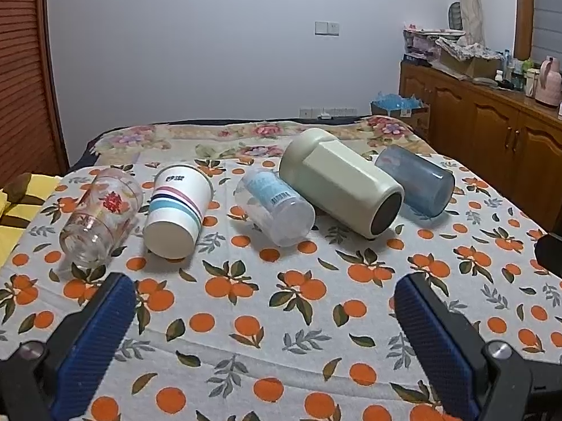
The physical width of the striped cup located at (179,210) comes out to 2.2 inches.
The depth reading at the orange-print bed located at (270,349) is 9.6 inches.
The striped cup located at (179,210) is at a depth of 12.7 inches.
